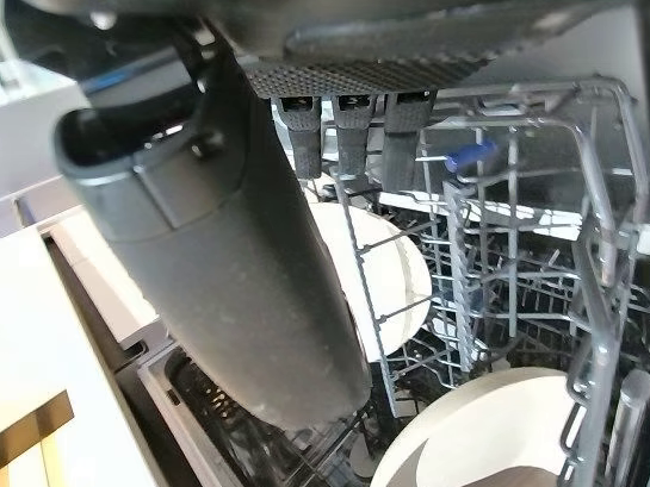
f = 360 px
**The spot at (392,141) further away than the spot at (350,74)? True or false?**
true

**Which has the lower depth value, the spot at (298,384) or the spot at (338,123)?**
the spot at (298,384)

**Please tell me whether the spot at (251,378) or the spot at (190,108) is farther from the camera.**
the spot at (251,378)

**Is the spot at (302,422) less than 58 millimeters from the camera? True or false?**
false

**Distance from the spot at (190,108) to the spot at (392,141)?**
about 97 millimeters

